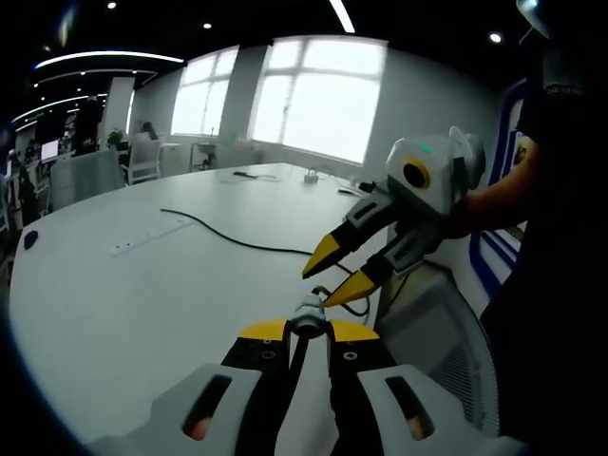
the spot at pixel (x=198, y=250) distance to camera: 45.5 cm.
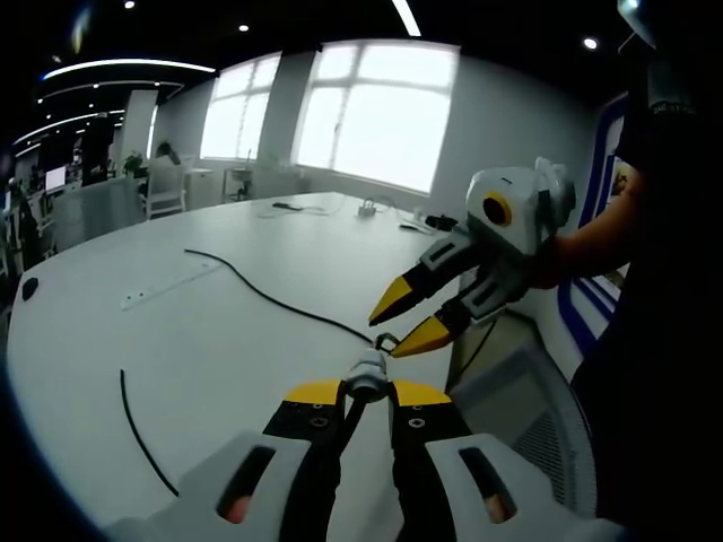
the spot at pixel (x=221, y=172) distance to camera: 298.3 cm.
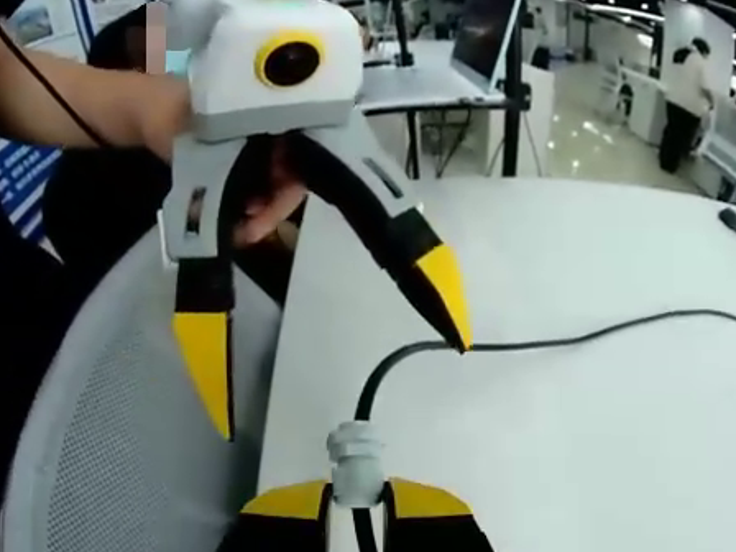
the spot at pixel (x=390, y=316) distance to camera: 36.3 cm.
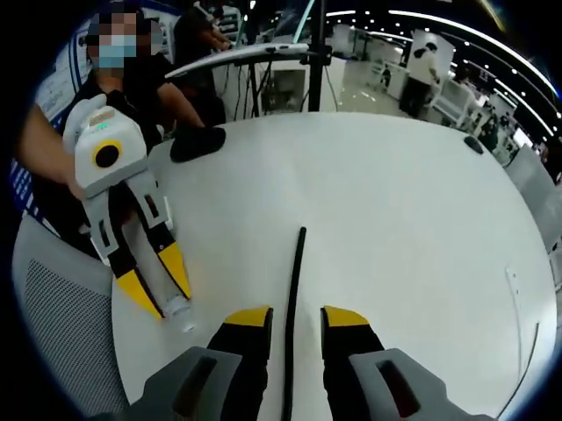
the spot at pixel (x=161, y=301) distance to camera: 14.1 cm.
